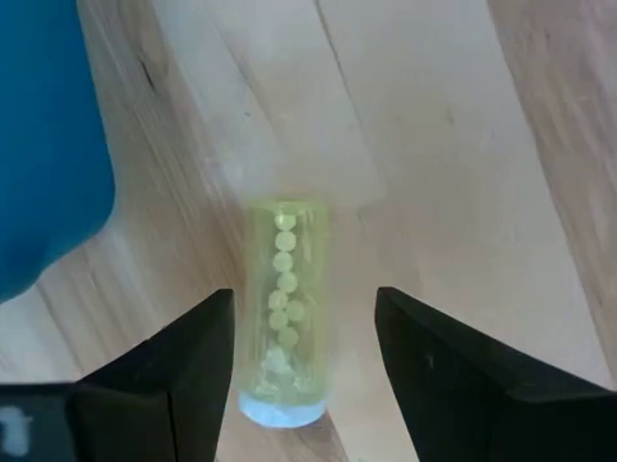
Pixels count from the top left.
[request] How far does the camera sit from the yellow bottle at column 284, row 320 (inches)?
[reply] 5 inches
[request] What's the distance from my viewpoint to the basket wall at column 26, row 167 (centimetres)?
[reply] 9 centimetres
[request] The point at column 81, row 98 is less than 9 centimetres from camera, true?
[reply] nope
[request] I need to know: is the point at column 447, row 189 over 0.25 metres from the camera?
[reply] nope
